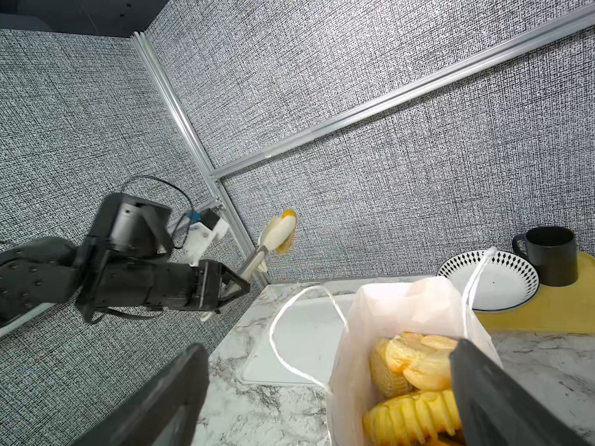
How far is the yellow ridged pastry located at (409, 419) beyond where the jaws currently end, along the gripper axis? Use inches. Roughly is fine. Digits only.
Answer: 3
From the wrist cam's point of view, where is the yellow ridged pastry located at (409, 419) relative to the gripper's aim, horizontally and vertically? Use inches. Roughly is fine.
Answer: right 3; down 8
